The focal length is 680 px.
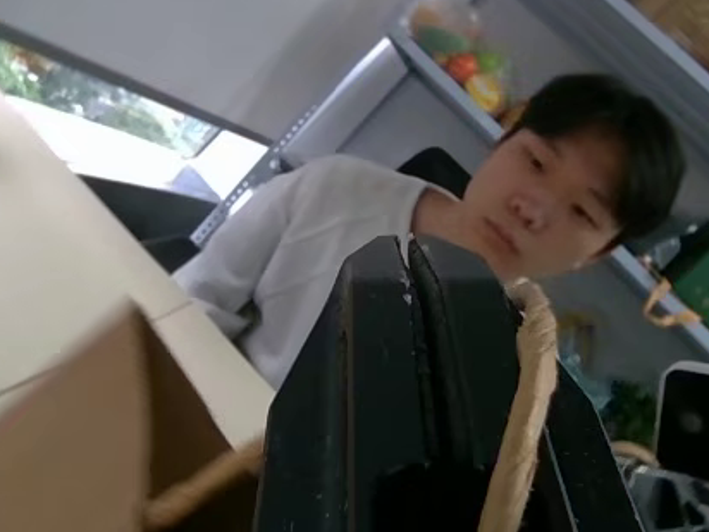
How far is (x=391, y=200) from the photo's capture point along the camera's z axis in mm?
851

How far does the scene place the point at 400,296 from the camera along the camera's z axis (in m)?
0.074

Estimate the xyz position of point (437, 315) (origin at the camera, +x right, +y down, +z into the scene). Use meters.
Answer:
(0.009, 0.005, 0.073)

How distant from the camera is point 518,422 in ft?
0.205

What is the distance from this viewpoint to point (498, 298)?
0.076 metres

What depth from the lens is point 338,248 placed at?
85.7cm

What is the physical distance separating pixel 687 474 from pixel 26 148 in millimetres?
615

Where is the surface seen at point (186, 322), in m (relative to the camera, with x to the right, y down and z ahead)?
(-0.164, 0.055, 0.666)

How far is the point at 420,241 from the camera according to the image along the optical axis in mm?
84

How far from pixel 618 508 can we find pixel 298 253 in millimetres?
816

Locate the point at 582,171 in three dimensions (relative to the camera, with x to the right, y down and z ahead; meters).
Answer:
(0.234, -0.099, 0.701)

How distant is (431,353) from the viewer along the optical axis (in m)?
0.070

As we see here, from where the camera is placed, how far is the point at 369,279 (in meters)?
0.077

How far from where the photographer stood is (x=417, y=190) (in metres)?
0.853

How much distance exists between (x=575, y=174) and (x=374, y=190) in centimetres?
25.5
